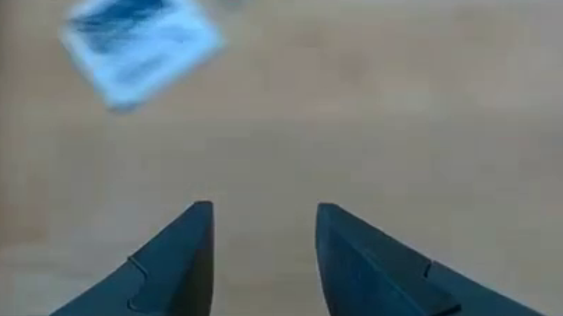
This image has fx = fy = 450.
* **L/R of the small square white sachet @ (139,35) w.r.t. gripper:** left
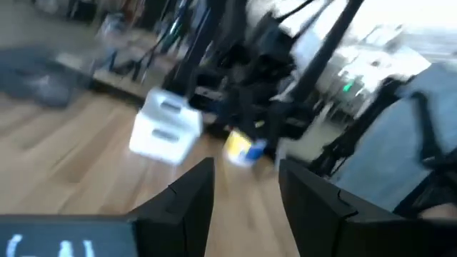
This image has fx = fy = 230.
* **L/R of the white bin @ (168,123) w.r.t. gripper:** left
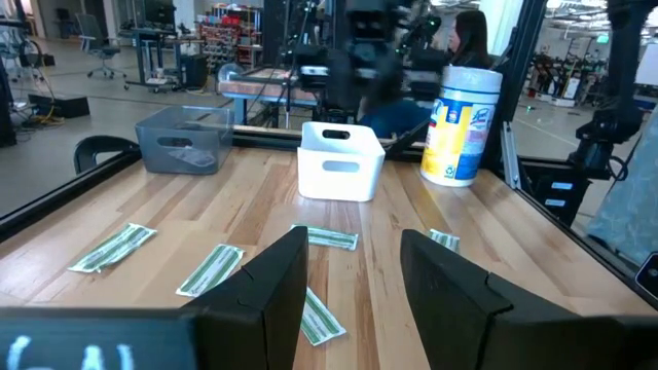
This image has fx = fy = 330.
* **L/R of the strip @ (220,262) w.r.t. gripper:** left
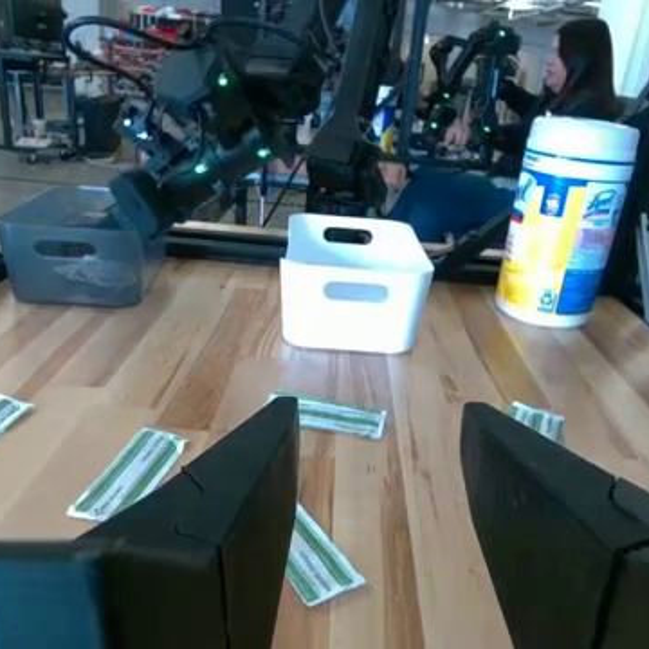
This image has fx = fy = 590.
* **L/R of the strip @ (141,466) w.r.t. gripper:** left
